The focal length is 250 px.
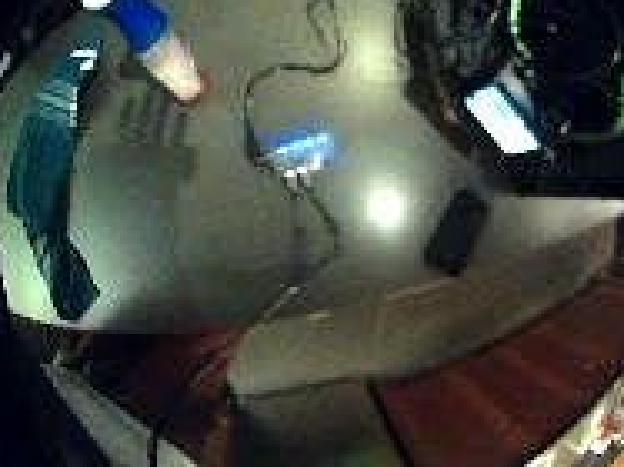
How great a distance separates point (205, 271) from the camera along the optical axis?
0.406 meters

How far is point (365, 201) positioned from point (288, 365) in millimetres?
1253

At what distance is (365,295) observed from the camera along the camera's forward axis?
420mm

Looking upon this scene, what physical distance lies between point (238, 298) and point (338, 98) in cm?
36.0

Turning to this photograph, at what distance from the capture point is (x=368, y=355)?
131.9 cm

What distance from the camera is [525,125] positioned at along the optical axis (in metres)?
0.206

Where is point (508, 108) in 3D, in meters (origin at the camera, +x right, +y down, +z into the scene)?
(0.223, -0.139, 0.207)

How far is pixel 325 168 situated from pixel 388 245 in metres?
0.161

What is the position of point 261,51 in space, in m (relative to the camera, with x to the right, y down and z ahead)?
(-0.095, -0.282, 0.340)

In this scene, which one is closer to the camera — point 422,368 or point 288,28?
point 288,28

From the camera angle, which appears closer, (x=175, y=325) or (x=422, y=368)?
(x=175, y=325)

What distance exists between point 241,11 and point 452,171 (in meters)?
0.466

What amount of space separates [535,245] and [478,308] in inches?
41.66

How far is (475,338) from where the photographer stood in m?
1.282

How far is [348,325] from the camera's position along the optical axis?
1.291 metres

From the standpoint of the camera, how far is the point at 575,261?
45.02 inches

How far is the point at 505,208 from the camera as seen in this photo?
15.31 inches

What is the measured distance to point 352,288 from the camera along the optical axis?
0.418 metres

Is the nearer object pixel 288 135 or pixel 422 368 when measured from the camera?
pixel 288 135

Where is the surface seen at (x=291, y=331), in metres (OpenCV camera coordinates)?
(-0.116, 0.513, 1.313)

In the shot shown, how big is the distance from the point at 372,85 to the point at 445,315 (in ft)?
4.330
